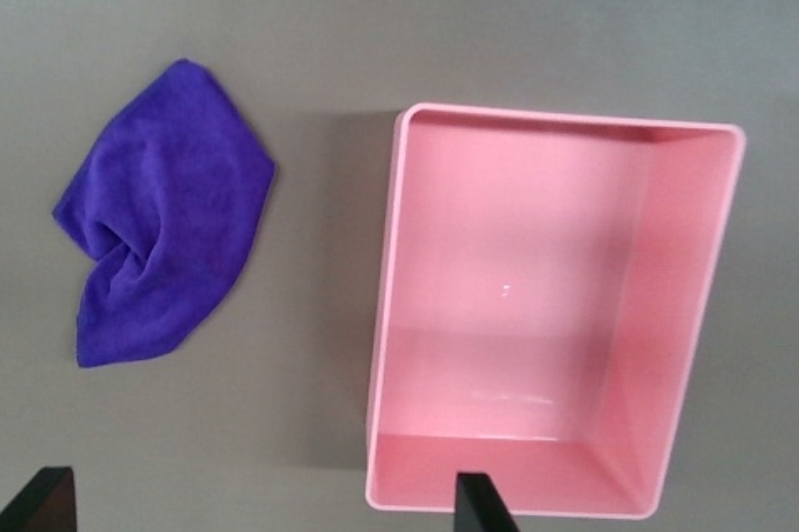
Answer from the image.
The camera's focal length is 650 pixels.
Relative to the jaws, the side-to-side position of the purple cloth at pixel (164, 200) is 10.8 centimetres to the left.
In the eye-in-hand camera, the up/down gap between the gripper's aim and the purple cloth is 5.7 centimetres up.
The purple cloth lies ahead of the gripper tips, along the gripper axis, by 37.3 centimetres.
